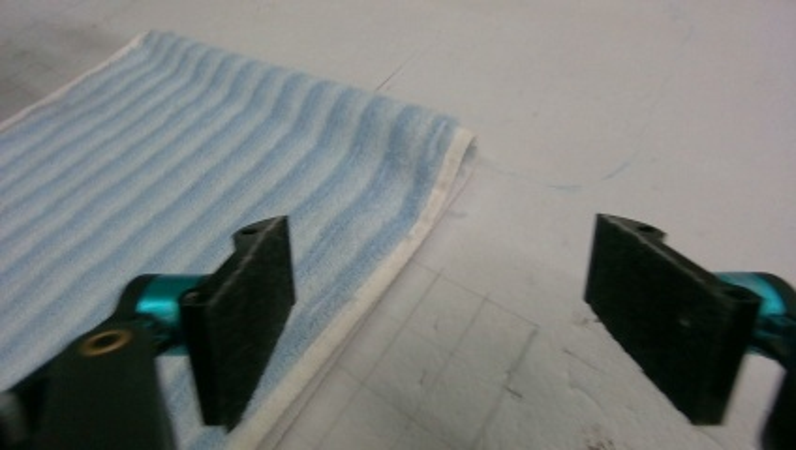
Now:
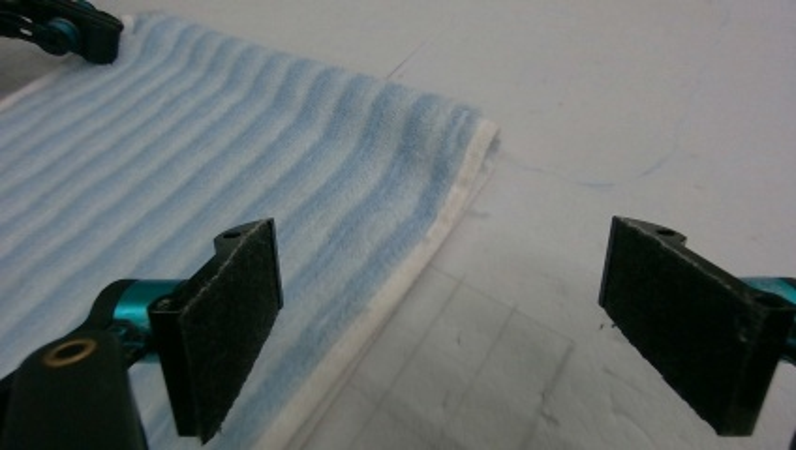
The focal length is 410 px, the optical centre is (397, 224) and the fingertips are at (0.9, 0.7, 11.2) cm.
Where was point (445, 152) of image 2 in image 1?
[426, 158]
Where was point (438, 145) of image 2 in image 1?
[420, 152]
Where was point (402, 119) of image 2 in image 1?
[388, 128]
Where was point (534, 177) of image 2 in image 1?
[507, 180]
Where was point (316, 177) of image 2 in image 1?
[310, 182]
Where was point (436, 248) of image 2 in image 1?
[418, 245]
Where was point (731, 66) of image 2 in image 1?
[692, 77]
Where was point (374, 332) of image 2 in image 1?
[360, 319]
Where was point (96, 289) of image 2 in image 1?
[111, 284]
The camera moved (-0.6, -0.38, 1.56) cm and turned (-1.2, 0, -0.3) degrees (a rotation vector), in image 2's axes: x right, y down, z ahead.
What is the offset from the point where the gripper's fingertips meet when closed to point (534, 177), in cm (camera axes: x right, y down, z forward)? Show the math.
Same point in image 1: (507, 180)
Lens distortion: small
Corrected for the turn = (507, 180) rotated by (1.2, 0, 0.3) degrees = (508, 172)
Disparity in x = 508 - 534 = -26 px
Pixels from centre = 508 - 397 = 111 px
Depth = (focal length × move right - pixels from centre × move ahead) / disparity = (410 × (-0.6) - 111 × 1.56) / (-26) = (-246 - 173.16) / (-26) = -419.16 / (-26) = 16.1 cm
Right of the camera = (x - centre x) × depth / focal length = (534 - 397) × 16.1 / 410 = 5.4 cm
Down from the camera = (y - centre y) × depth / focal length = (177 - 224) × 16.1 / 410 = -1.8 cm
Offset = (right, down, depth) - fingertips = (5.4, -1.8, 16.1) - (0.9, 0.7, 11.2) = (4.5, -2.5, 4.9) cm
Is that point where the fingertips would close? no
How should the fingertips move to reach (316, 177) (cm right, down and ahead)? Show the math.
Same point in image 1: (310, 182)
Lens distortion: small
Corrected for the turn = (310, 182) rotated by (1.2, 0, 0.3) degrees = (310, 173)
Disparity in x = 310 - 316 = -6 px, too small to triangulate
Depth ≈ 17.7 cm
Right of the camera = (x - centre x) × depth / focal length = (316 - 397) × 17.7 / 410 = -3.5 cm
Down from the camera = (y - centre y) × depth / focal length = (177 - 224) × 17.7 / 410 = -2.0 cm
Offset = (right, down, depth) - fingertips = (-3.5, -2.0, 17.7) - (0.9, 0.7, 11.2) = (-4.4, -2.7, 6.5) cm
Is that point where the fingertips would close? no
